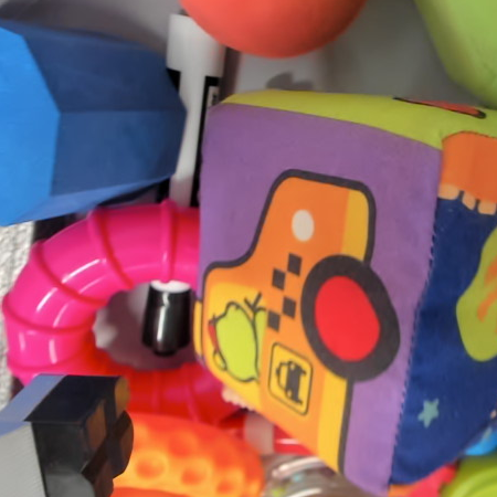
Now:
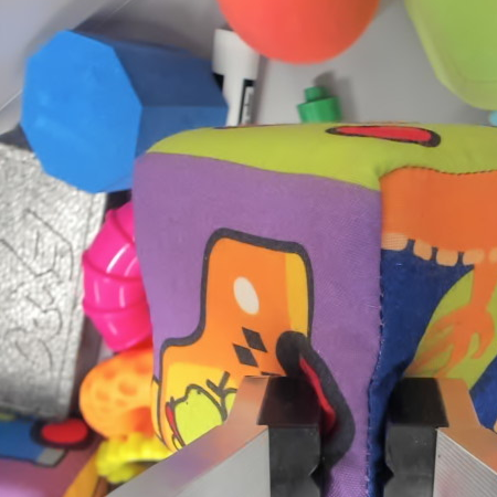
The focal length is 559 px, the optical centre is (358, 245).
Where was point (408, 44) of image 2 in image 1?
[409, 34]
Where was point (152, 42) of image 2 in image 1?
[91, 31]
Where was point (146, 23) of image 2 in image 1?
[85, 8]
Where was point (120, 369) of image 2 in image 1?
hidden
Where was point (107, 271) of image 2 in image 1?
[31, 319]
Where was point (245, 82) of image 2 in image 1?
[208, 80]
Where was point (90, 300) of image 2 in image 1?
[12, 354]
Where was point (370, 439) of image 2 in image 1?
moved
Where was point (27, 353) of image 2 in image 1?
out of view
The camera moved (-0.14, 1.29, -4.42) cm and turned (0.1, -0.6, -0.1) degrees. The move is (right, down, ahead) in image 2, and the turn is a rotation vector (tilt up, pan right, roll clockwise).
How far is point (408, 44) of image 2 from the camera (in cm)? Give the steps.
In image 1: (409, 34)
Lens distortion: small
Corrected for the turn = (409, 34) rotated by (-0.1, 0.6, 0.1) degrees = (415, 35)
Shift in y = 35 - 44 = -9 px, too small to triangulate
Estimated depth ≈ 23.4 cm
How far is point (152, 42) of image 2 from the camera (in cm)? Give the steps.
In image 1: (91, 31)
Lens distortion: small
Corrected for the turn = (91, 31) rotated by (-0.1, 0.6, 0.1) degrees = (99, 33)
Shift in x = 99 - 152 = -53 px
Pixels from centre = 99 - 358 = -259 px
Depth = (focal length · move right - pixels from centre · move ahead) / shift = (559 · (-0.14) - (-259) · (-4.42)) / (-53) = (-78.26 - 1144.78) / (-53) = -1223.04 / (-53) = 23.1 cm
